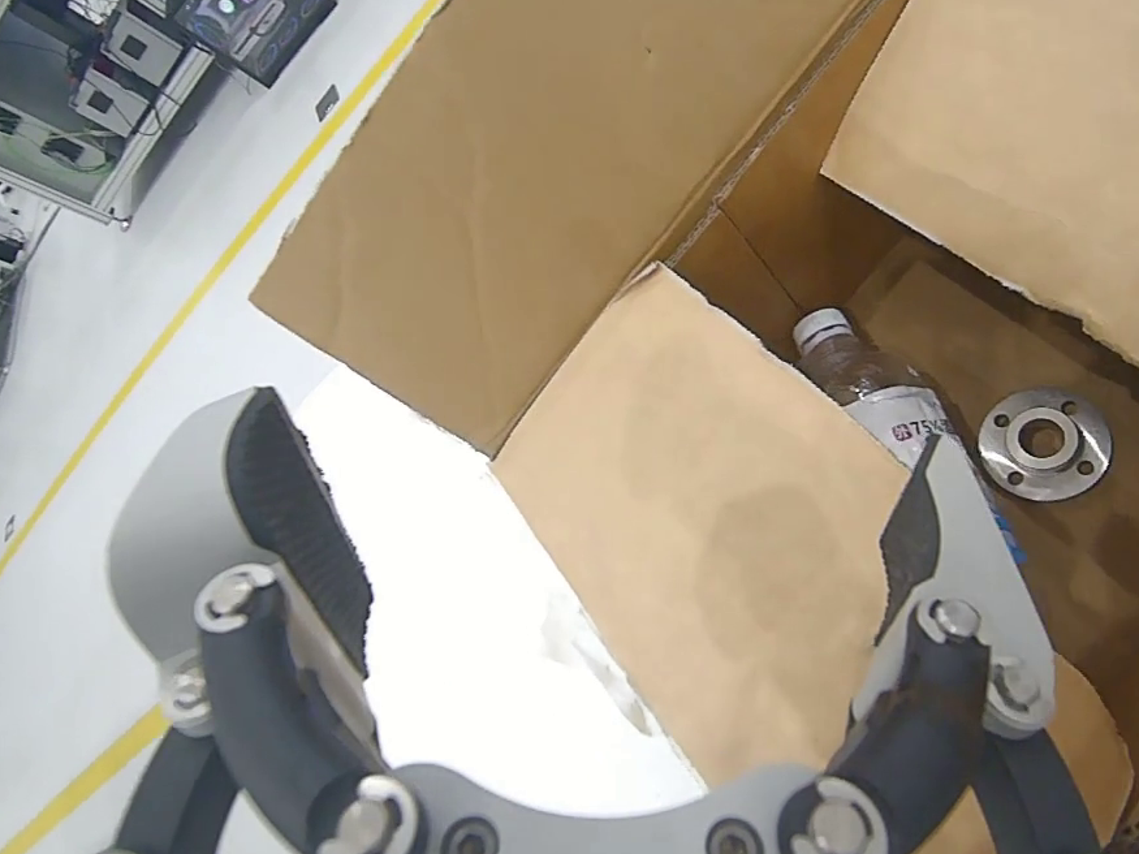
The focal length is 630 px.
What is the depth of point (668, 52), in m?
0.25
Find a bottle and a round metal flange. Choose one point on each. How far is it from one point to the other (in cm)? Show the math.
Bottle: pixel (883, 392), depth: about 29.1 cm
Round metal flange: pixel (1044, 445), depth: about 30.8 cm
Offset in the image plane: about 9.5 cm
Depth offset = 30.8 - 29.1 = 1.7 cm
Total distance = sqrt(offset in the image plane^2 + depth offset^2) = sqrt(9.5^2 + 1.7^2) = 9.7 cm
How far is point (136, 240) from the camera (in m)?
2.83
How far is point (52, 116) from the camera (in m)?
2.58
